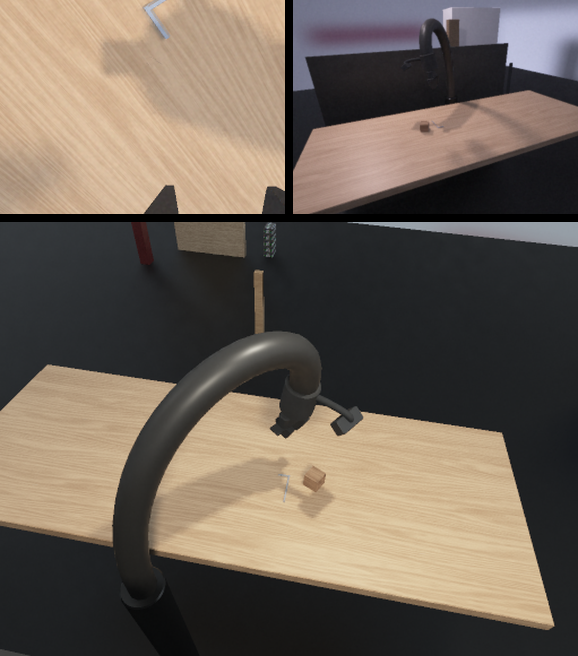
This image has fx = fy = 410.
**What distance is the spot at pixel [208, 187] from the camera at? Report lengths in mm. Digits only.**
429

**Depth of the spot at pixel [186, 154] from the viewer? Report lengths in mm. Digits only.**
401

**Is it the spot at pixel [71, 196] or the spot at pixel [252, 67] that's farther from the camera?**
spot at pixel [71, 196]

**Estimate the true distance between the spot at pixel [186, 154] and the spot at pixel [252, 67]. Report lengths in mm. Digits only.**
113

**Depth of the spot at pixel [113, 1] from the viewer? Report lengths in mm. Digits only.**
308

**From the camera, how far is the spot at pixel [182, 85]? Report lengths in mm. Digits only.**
351

